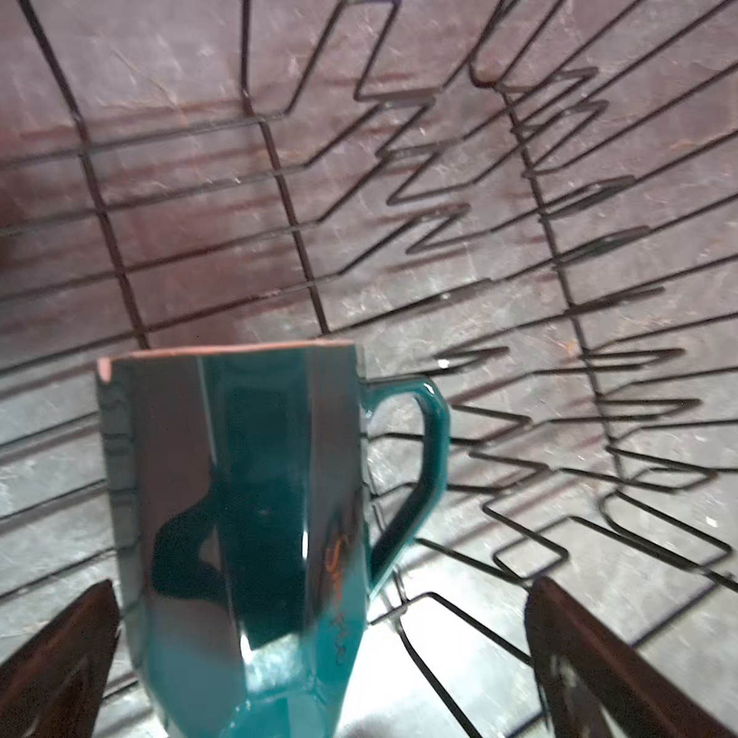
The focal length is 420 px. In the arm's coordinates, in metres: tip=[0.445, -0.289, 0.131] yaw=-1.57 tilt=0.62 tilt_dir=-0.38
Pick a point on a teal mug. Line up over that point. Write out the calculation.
Teal mug: at (253, 567)
Where the gripper would land: (305, 585)
Gap right in the picture ≈ -0.013 m
Gap up in the picture ≈ 0.006 m
Picture right, in the arm's axes = (cos(yaw), sin(yaw)) = (cos(-1.57), sin(-1.57)) = (0.001, -1.000)
Picture up, in the arm's axes = (-sin(yaw), cos(yaw)) = (1.000, 0.001)
Move = gap right × picture right + gap up × picture up = -0.013 × (0.001, -1.000) + 0.006 × (1.000, 0.001) = (0.006, 0.013) m
New position = tip + move = (0.445, -0.289) + (0.006, 0.013) = (0.451, -0.276) m
Distance to move = √(0.006² + 0.013²) = 0.014 m
Lined up already (within 0.02 m)? 0.014 < 0.02, so yes
